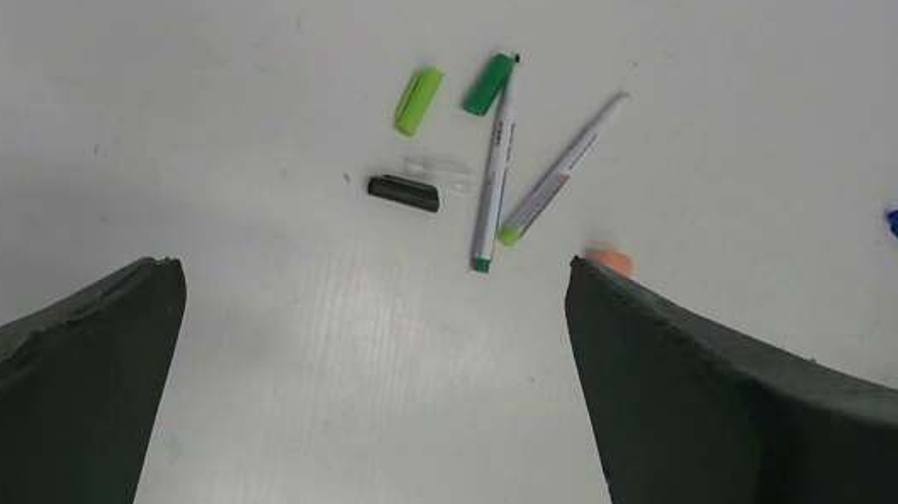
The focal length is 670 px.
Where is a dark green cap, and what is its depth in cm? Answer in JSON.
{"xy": [479, 100], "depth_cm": 39.2}
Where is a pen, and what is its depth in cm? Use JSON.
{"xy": [555, 180], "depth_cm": 40.3}
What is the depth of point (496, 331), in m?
0.389
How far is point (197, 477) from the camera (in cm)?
33.9
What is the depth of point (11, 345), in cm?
9.2
